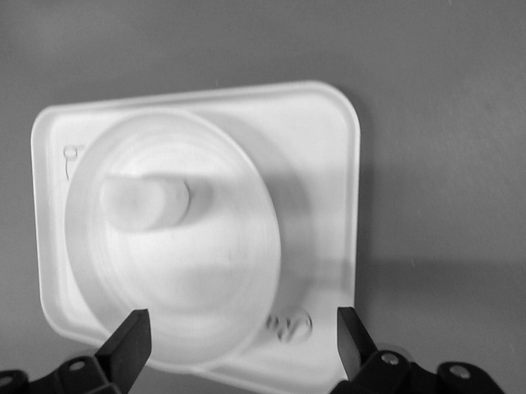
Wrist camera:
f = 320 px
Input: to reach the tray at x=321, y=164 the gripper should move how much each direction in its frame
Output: 0.048 meters right, then 0.076 meters up, then 0.055 meters forward
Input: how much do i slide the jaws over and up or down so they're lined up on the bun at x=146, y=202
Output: 0.072 meters left, then 0.049 meters up
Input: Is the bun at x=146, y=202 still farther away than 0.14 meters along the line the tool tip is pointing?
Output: no
